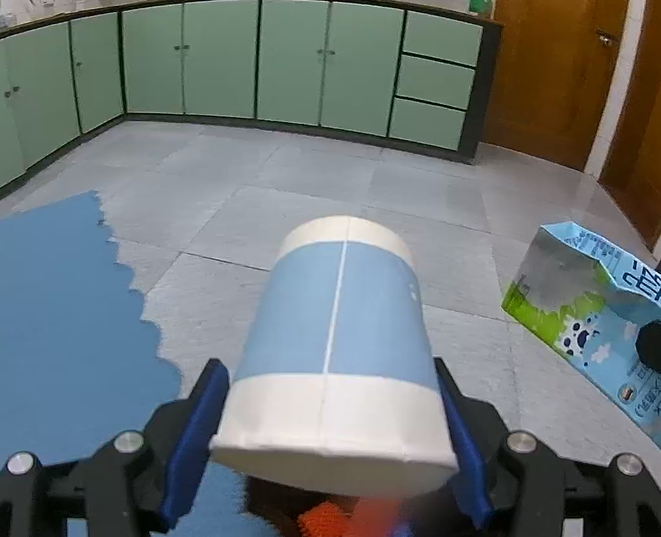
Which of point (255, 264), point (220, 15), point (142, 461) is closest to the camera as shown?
point (142, 461)

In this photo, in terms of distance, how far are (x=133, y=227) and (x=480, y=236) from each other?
4.093 feet

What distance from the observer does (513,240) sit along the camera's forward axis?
55.22 inches

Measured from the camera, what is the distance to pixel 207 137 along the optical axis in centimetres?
196.9

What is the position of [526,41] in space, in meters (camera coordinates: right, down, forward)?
(1.229, -1.422, 1.941)

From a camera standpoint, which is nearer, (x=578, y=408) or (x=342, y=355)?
(x=342, y=355)

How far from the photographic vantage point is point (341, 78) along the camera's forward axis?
184.1 cm

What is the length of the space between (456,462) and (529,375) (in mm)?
968

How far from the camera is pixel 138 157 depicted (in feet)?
5.65

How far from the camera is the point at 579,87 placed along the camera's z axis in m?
2.01

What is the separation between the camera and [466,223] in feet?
4.79

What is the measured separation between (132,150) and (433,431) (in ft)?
6.97

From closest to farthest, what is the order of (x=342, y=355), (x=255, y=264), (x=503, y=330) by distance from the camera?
(x=342, y=355) < (x=503, y=330) < (x=255, y=264)

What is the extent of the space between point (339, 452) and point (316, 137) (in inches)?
83.41

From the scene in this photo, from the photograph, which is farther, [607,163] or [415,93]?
[607,163]

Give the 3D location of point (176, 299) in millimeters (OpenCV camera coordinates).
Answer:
(-411, 82, 989)

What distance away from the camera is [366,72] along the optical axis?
70.82 inches

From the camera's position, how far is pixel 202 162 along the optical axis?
1.70 meters

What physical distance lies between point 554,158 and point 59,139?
309.5 cm

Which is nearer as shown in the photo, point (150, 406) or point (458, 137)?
point (150, 406)

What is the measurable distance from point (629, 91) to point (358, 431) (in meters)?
2.81

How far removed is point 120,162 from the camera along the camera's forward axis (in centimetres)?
167.3

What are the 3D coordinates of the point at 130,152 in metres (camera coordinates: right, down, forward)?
(-1.034, -0.602, 1.782)
